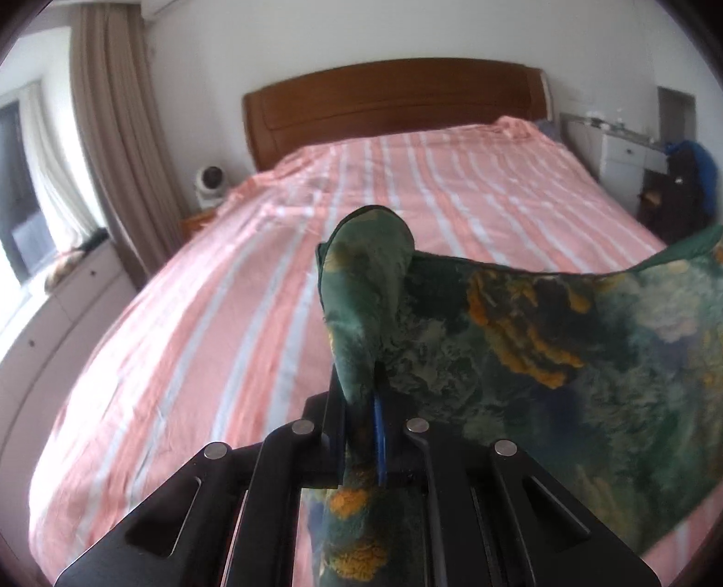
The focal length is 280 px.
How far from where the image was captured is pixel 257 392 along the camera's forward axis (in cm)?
34.6

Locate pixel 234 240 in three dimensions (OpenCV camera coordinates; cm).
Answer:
(-39.2, -16.5, 80.5)

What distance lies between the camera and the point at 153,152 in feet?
4.742

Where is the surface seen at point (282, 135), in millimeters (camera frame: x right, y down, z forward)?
(-473, -964, 1488)

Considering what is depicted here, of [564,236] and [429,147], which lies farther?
[429,147]

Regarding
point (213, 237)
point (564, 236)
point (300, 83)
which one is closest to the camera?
point (564, 236)

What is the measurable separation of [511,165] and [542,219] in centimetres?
58.2

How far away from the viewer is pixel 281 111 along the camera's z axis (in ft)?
4.623

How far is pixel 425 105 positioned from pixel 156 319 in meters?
1.569

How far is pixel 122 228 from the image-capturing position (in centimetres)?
131.2

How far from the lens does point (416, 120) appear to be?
4.385 ft

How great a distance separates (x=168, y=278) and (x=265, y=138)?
4.021 ft

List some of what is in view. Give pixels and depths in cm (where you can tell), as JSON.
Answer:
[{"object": "green patterned garment", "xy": [521, 352]}, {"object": "striped bed", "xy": [198, 338], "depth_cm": 43.2}]

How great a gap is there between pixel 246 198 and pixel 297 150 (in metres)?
0.481

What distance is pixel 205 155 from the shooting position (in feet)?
5.476

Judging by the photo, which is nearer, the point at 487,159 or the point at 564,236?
the point at 564,236

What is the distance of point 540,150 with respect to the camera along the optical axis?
3.686 ft

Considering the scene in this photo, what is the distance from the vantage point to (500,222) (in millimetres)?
692
